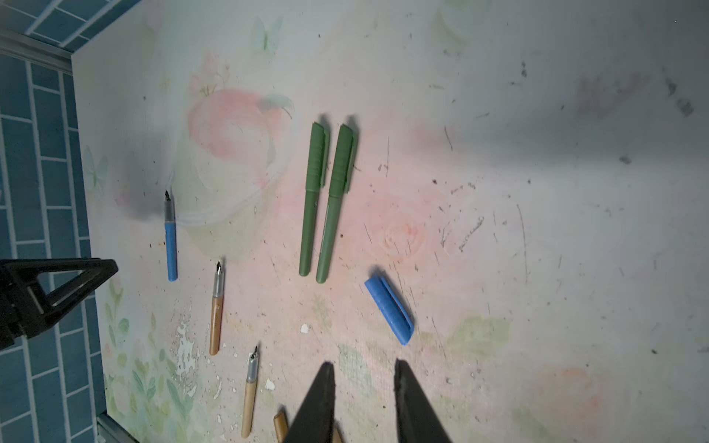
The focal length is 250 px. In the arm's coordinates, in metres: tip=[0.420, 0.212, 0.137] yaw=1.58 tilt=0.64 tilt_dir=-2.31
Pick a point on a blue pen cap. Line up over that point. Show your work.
Blue pen cap: pixel (390, 310)
Going straight down, the gripper lands at: (431, 291)
Gap right in the picture: about -0.031 m
Gap up in the picture: about -0.016 m
Picture right, in the arm's axes = (cos(yaw), sin(yaw)) = (cos(1.58), sin(1.58)) = (-0.009, 1.000)
Picture up, in the arm's axes = (-sin(yaw), cos(yaw)) = (-1.000, -0.009)
Move = gap right * picture right + gap up * picture up = -0.031 * (-0.009, 1.000) + (-0.016) * (-1.000, -0.009) = (0.016, -0.031) m
New position = tip + move = (0.420, 0.212) + (0.016, -0.031) = (0.436, 0.181) m
Distance to move = sqrt(0.016^2 + (-0.031)^2) = 0.035 m
Lined up before moving (within 0.02 m)? 0.035 >= 0.02, so no
